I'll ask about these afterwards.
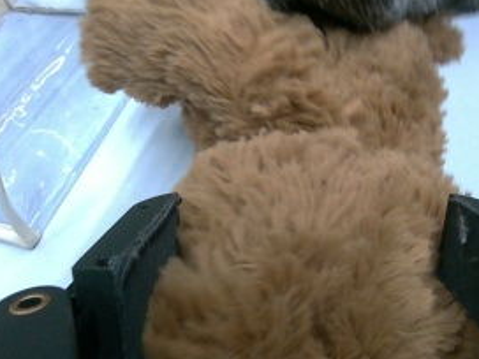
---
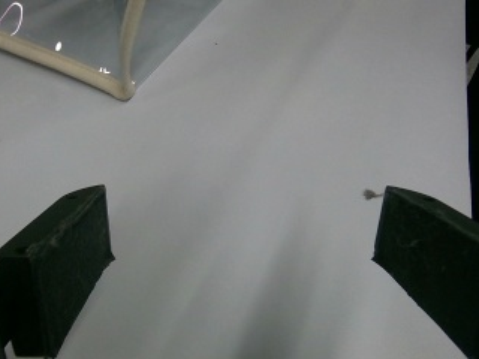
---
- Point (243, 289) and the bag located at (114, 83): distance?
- about 15.2 centimeters
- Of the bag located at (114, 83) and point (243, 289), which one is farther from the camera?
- the bag located at (114, 83)
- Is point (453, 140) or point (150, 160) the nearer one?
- point (150, 160)
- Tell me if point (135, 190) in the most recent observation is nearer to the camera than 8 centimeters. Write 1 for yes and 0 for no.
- 0
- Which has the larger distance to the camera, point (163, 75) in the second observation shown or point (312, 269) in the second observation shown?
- point (163, 75) in the second observation shown
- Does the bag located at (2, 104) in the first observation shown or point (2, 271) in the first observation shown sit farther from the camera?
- the bag located at (2, 104) in the first observation shown
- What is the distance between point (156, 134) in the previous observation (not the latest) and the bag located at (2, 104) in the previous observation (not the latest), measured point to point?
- about 15.2 centimeters
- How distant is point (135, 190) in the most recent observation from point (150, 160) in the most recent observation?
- about 2.1 centimeters
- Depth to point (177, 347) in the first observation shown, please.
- about 7.8 centimeters
